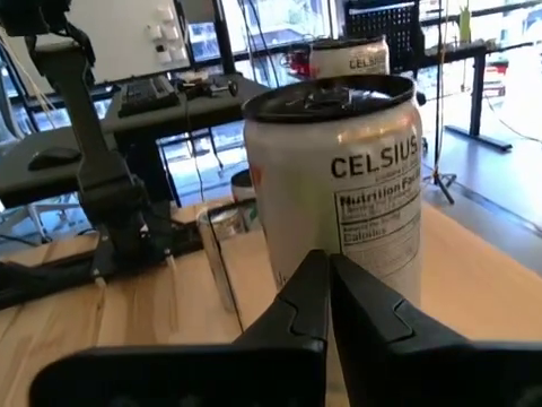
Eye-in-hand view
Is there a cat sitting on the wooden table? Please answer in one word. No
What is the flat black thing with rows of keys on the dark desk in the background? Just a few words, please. A computer keyboard
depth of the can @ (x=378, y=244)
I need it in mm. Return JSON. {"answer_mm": 111}
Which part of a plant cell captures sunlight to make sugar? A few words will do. The chloroplast
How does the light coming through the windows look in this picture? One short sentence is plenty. The daylight through the windows is very bright and looks washed out.
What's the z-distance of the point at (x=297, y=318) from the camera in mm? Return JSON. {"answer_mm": 66}
